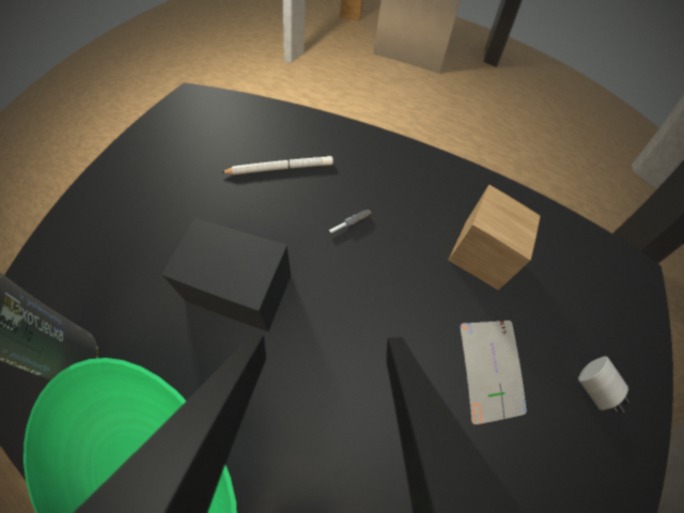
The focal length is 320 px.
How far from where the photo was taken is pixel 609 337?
0.821 ft

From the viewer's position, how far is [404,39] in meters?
1.88

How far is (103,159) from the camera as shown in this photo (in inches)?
12.72

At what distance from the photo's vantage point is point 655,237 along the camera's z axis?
0.87 meters

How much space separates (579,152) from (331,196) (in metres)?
2.34

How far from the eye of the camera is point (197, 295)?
0.702 feet

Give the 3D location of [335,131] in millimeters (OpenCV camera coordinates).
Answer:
(-8, -151, 364)

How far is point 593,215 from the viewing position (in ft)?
4.64

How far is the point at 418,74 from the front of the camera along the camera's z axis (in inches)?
77.08

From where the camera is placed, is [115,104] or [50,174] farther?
[115,104]

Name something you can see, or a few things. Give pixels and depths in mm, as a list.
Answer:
- plug (352, 220): 286 mm
- block (496, 238): 229 mm
- bowl (96, 432): 169 mm
- can (39, 335): 135 mm
- card (493, 371): 230 mm
- pen (279, 165): 317 mm

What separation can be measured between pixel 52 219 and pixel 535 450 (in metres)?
0.56

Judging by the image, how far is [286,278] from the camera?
0.820 ft

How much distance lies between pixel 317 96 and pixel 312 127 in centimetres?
152.7

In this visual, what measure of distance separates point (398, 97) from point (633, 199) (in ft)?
6.12

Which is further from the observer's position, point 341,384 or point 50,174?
point 50,174

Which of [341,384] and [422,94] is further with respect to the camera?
[422,94]

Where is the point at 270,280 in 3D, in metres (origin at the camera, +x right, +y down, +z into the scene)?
(-0.047, 0.016, 0.206)
